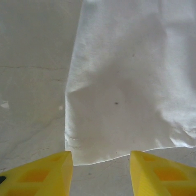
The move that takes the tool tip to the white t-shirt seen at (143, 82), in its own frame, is 0.033 m right, 0.029 m up and 0.051 m forward.
